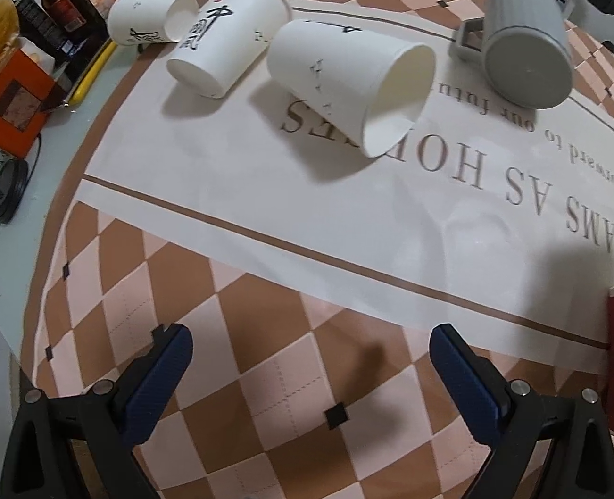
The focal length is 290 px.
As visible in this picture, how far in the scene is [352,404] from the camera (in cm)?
14.0

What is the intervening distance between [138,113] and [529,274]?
32.1cm

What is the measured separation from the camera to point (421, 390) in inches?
5.37

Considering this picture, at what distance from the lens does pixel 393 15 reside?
194 mm

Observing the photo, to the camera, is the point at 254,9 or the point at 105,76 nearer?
the point at 254,9

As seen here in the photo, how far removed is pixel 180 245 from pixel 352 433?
15.1 centimetres

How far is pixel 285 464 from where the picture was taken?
135 mm

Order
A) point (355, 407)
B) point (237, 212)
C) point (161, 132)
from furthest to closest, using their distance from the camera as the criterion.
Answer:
point (161, 132) > point (237, 212) > point (355, 407)

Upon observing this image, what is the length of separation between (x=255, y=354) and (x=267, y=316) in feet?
0.075

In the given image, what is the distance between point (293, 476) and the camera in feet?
0.436

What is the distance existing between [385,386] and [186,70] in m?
0.233

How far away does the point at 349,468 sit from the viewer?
131 millimetres

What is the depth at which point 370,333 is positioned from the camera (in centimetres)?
14.7

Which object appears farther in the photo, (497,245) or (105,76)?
(105,76)

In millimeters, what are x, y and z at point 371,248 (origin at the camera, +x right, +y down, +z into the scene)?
(36, -1, 156)

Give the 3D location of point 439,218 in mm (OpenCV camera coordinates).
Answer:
(77, -18, 154)

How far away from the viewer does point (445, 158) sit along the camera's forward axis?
0.528 feet

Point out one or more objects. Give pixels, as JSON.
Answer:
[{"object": "orange box", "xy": [10, 105]}, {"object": "grey mug", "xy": [526, 58]}]
